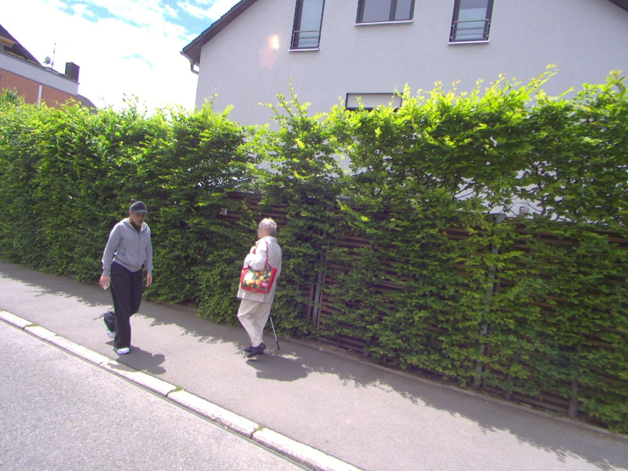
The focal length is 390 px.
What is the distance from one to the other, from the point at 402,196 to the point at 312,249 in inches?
55.3

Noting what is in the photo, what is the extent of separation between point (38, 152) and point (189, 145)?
3699 millimetres

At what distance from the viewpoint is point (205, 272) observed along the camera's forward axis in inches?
234

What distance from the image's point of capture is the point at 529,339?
403 cm

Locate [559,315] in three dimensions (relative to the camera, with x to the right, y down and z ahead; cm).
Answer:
(240, 76, 381)

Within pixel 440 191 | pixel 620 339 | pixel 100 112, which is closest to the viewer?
pixel 620 339

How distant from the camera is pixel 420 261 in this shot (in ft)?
14.2

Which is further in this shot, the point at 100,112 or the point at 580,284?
the point at 100,112

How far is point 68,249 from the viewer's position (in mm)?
7720

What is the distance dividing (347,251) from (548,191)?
2.27m

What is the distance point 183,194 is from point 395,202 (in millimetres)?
3246

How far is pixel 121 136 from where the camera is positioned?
6.92 meters

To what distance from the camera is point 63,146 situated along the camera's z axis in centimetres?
751

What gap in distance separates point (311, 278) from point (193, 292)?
2.11 m

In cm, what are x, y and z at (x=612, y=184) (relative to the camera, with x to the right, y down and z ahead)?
(277, -45, 365)

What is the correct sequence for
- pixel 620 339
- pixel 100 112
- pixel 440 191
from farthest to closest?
pixel 100 112, pixel 440 191, pixel 620 339

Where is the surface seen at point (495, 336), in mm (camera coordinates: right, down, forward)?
(1948, 1044, 4158)

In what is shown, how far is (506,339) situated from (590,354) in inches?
28.1

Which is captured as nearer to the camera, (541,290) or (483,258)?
(541,290)

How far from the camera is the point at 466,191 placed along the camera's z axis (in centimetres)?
433

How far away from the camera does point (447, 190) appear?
13.5 feet

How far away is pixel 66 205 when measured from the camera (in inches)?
294

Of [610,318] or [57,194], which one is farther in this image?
[57,194]
